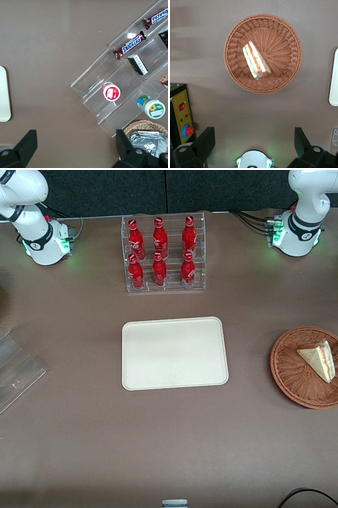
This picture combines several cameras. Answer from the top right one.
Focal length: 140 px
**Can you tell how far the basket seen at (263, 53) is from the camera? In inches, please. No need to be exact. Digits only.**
21

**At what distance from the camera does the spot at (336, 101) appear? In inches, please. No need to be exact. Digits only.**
23

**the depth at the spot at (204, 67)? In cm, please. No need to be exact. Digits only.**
60

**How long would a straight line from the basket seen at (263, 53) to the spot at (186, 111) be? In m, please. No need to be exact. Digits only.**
0.43

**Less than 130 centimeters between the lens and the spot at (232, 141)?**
yep

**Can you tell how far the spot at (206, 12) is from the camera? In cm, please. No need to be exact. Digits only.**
54

